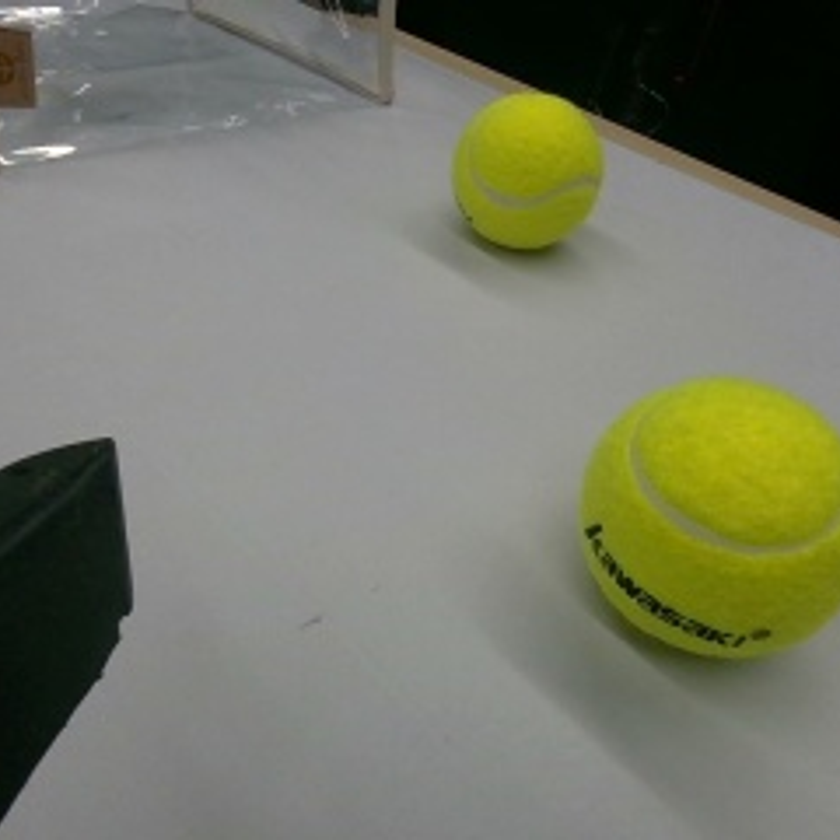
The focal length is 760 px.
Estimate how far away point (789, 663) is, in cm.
19.6
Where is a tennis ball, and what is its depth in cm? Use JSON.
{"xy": [726, 516], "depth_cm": 15.6}
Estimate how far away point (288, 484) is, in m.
0.217
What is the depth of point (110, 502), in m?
0.086
